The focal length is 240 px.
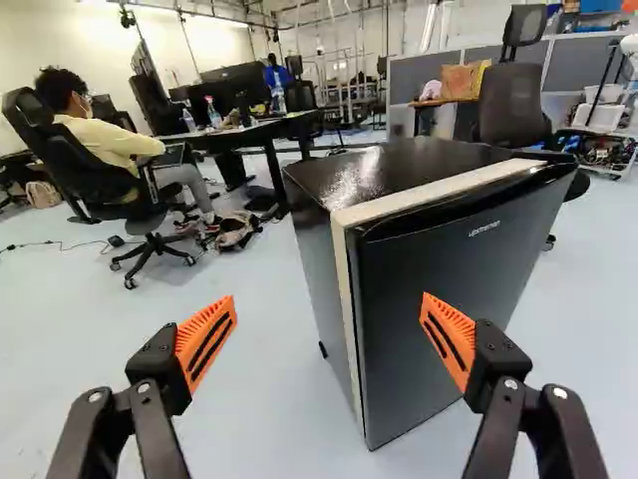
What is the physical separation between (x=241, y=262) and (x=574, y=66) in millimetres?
4126

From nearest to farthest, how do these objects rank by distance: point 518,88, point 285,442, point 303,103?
point 285,442
point 518,88
point 303,103

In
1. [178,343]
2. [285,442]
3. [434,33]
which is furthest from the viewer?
[434,33]

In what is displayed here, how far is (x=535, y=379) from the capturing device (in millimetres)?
847

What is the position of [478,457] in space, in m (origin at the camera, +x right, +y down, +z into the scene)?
(0.051, 0.071, 0.079)

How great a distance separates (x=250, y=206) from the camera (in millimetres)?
2573

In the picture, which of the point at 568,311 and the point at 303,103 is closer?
the point at 568,311

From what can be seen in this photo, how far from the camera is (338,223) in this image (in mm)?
348

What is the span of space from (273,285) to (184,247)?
1067 millimetres

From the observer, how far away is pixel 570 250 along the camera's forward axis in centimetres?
139.8

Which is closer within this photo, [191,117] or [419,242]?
[419,242]

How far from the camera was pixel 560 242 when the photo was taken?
147.1cm

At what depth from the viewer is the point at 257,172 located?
381.9 centimetres

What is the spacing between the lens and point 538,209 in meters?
0.437

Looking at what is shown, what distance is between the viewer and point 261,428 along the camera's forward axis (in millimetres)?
833

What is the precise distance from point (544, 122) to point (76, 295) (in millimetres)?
3269

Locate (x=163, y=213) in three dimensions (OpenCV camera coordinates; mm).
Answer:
(-1150, -253, 1654)

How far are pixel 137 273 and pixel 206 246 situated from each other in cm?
51.7

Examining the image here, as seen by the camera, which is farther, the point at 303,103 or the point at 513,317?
the point at 303,103

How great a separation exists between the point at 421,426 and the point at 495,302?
0.519m

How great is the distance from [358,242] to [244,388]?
94.0 centimetres

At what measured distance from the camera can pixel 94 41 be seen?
13.617 feet

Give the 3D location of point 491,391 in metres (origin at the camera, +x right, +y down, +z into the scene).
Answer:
(0.072, 0.063, 0.103)
